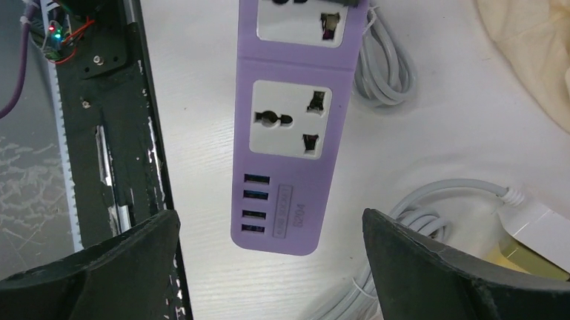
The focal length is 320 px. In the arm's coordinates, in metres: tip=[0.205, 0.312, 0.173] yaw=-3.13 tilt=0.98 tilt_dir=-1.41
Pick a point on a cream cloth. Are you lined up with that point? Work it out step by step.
Cream cloth: at (536, 27)
Spot straight below the gripper: (275, 214)
Offset right in the image: about 0.183 m
Offset up in the image: about 0.141 m
Image right, in the arm's axes = (cos(yaw), sin(yaw)) = (cos(-3.13), sin(-3.13)) = (-1.000, -0.012)
Image up, in the arm's axes = (-sin(yaw), cos(yaw)) = (0.012, -1.000)
Move = offset right * image right + offset up * image up = 0.183 * (-1.000, -0.012) + 0.141 * (0.012, -1.000) = (-0.181, -0.143) m
New position = tip + move = (0.205, 0.312) + (-0.181, -0.143) = (0.024, 0.169) m
Distance to move = sqrt((-0.181)^2 + (-0.143)^2) = 0.231 m
Lined up (within 0.02 m)? 0.231 >= 0.02, so no
